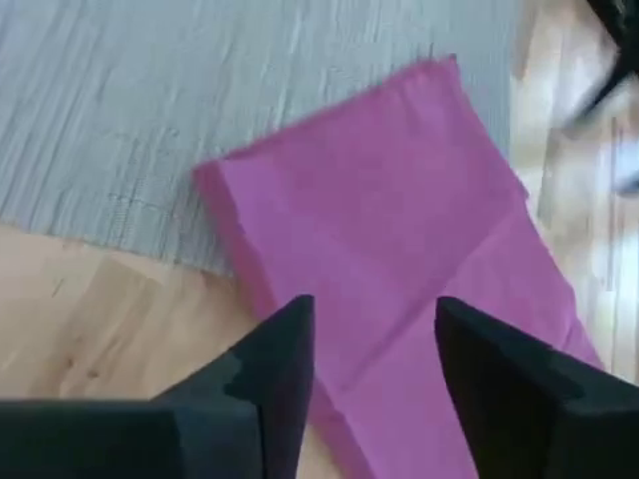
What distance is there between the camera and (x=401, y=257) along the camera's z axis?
0.239m

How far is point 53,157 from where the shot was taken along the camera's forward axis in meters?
0.159

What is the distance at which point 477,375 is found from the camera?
0.263ft

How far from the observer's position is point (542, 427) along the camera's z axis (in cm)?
6.0

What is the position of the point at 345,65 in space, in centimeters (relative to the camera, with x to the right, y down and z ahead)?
(1.5, -10.0, 24.7)

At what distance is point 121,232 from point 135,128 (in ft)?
0.141

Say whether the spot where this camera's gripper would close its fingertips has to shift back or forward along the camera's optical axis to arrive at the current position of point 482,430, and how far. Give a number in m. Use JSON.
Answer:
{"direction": "back", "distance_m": 0.030}

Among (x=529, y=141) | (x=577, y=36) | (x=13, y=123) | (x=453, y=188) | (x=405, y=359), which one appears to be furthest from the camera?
(x=577, y=36)

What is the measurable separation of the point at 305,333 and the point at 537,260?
0.285 metres

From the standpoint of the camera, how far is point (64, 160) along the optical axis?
16.1cm

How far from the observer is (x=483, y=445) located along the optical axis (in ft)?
0.258

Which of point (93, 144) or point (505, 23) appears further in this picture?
point (505, 23)

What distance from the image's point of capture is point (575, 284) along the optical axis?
343mm

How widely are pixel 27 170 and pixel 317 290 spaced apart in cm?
12.2

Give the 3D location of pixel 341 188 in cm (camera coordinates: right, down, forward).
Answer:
(1.2, -2.7, 22.6)

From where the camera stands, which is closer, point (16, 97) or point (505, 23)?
point (16, 97)

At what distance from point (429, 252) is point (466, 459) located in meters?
0.119

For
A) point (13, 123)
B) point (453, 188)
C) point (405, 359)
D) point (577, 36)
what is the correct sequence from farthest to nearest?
point (577, 36) > point (453, 188) > point (405, 359) > point (13, 123)

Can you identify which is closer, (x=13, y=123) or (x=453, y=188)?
(x=13, y=123)

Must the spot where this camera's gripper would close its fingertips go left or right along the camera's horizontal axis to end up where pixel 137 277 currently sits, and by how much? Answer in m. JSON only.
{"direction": "left", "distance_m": 0.085}

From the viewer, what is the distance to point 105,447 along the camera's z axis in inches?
1.37

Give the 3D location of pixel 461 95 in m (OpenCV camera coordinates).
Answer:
(0.101, -0.103, 0.302)

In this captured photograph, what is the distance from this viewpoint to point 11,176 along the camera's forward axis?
15.1 centimetres

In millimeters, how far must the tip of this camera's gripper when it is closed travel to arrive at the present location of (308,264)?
100

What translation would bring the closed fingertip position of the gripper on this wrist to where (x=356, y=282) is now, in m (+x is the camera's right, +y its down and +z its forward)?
(0.003, 0.002, 0.110)

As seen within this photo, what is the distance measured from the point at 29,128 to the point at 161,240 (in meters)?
0.059

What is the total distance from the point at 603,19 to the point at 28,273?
24.43 inches
